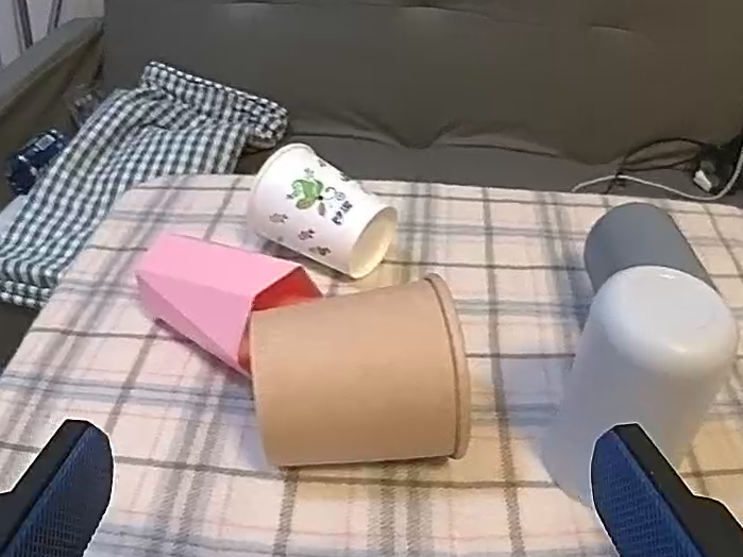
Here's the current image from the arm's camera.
1. First claim: the brown paper cup near 359,378 is nearer the camera than the white cup near 306,206. Second claim: the white cup near 306,206 is nearer the camera than the brown paper cup near 359,378. Which is true, the first claim or the second claim?
A: the first claim
B: the second claim
A: the first claim
2. First claim: the brown paper cup near 359,378 is closer to the camera than the white cup near 306,206. Second claim: the white cup near 306,206 is closer to the camera than the brown paper cup near 359,378. Which should be rejected, the first claim or the second claim?
A: the second claim
B: the first claim
A: the second claim
